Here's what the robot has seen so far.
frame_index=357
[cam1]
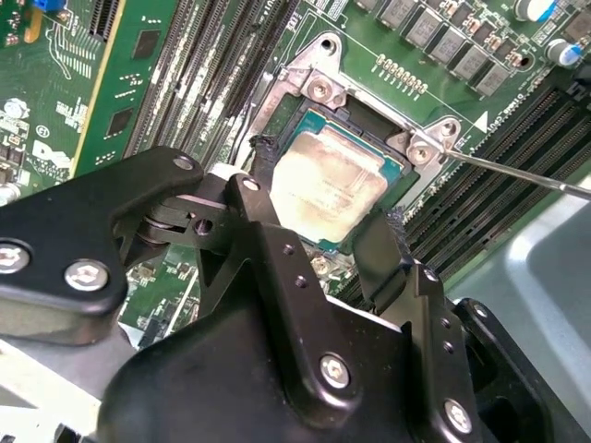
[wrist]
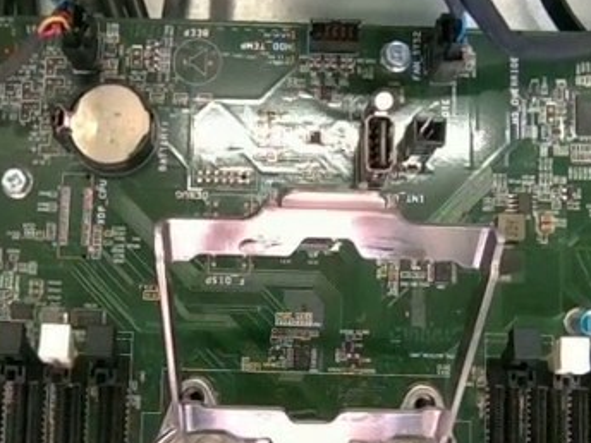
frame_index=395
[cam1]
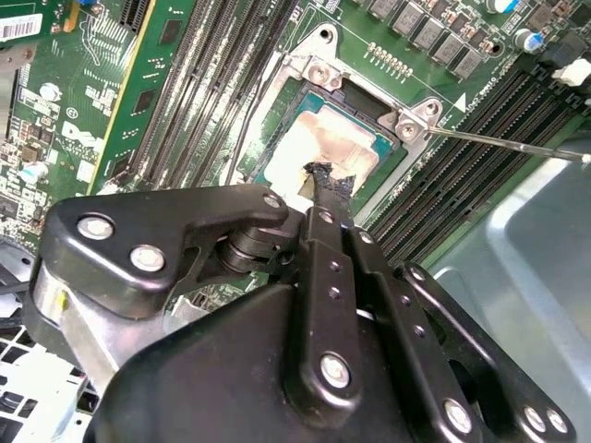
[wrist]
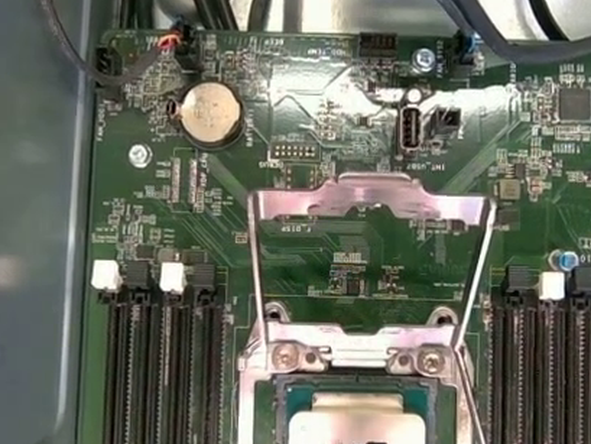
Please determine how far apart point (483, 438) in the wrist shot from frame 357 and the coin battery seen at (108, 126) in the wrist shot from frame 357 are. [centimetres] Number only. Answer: 11.8
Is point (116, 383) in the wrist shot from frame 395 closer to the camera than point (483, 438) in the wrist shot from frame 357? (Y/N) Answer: N
